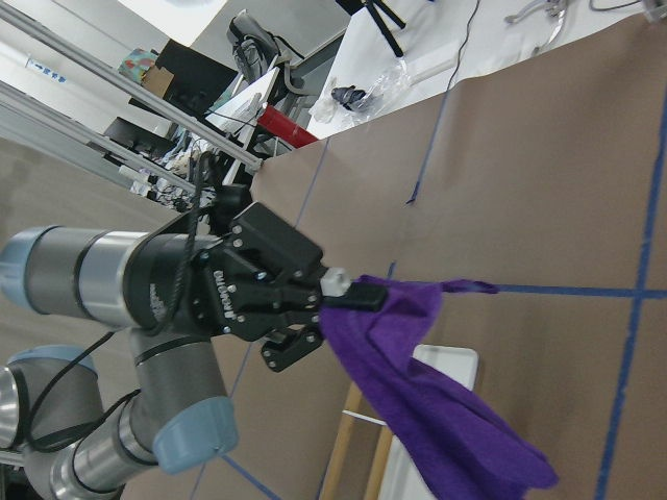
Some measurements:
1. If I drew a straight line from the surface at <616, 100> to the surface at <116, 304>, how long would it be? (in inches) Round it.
roughly 25 inches
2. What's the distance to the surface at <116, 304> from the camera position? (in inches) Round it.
roughly 14 inches
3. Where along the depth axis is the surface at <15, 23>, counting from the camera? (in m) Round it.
roughly 1.22 meters
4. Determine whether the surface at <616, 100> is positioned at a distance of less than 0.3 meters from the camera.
no
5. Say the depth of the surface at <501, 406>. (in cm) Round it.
roughly 58 centimeters
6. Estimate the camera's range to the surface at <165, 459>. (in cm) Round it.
roughly 40 centimeters
